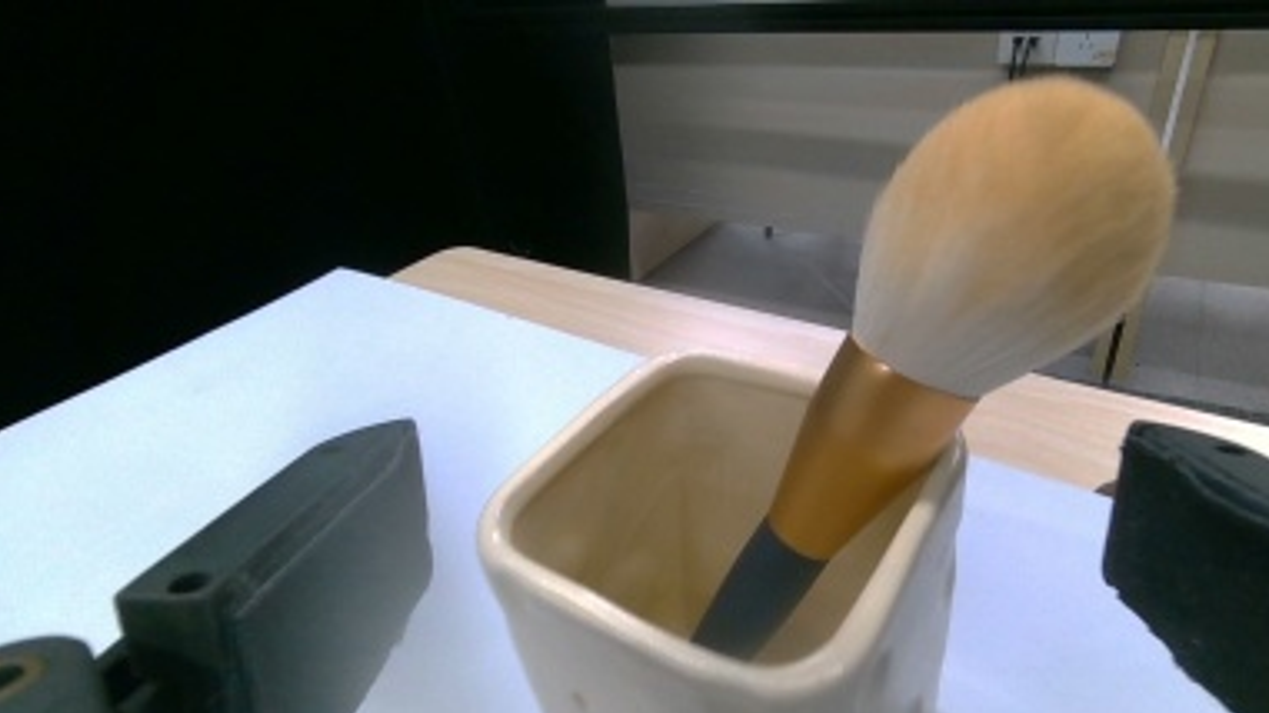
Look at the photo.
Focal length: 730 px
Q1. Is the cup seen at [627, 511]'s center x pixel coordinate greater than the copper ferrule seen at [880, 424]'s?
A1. no

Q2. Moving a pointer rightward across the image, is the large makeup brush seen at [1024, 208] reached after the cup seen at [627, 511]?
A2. yes

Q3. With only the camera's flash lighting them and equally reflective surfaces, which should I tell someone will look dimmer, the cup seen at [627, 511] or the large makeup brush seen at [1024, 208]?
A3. the cup

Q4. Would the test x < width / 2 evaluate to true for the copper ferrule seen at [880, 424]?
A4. no

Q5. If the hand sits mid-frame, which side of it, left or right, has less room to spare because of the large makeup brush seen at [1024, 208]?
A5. right

